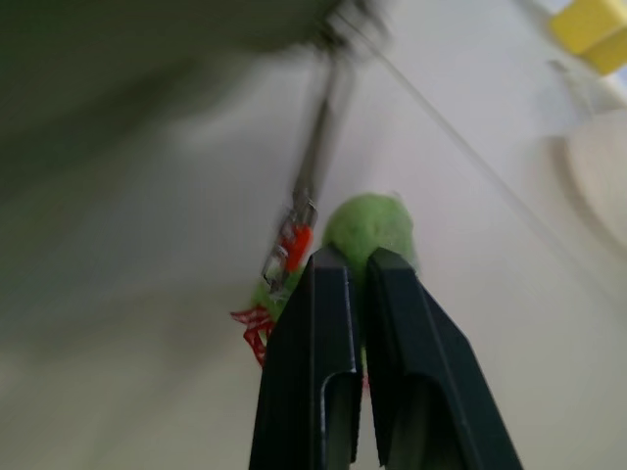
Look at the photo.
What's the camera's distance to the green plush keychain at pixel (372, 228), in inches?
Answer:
3.7 in.
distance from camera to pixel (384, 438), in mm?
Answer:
68 mm.
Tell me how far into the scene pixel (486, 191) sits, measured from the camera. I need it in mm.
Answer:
226 mm.
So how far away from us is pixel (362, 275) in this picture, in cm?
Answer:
8.6 cm.
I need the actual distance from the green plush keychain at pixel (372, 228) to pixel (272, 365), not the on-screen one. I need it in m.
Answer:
0.044 m.
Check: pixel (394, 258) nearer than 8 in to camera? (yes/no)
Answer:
Yes.
